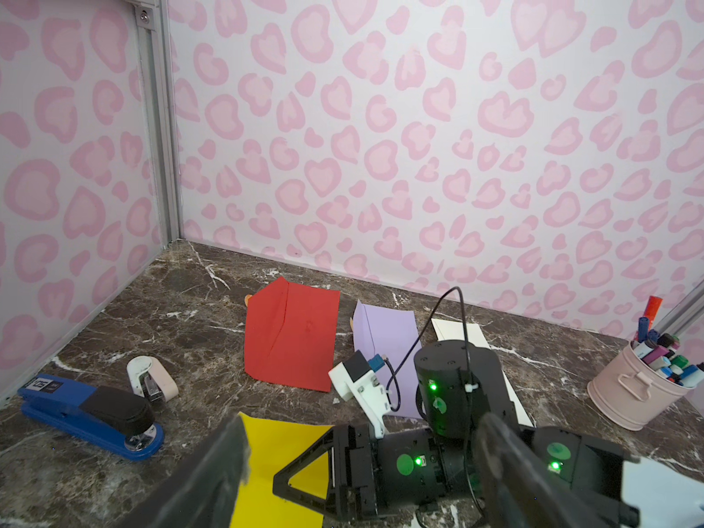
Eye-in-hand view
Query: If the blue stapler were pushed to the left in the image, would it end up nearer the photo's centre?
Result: No.
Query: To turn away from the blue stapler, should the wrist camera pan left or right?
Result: Right.
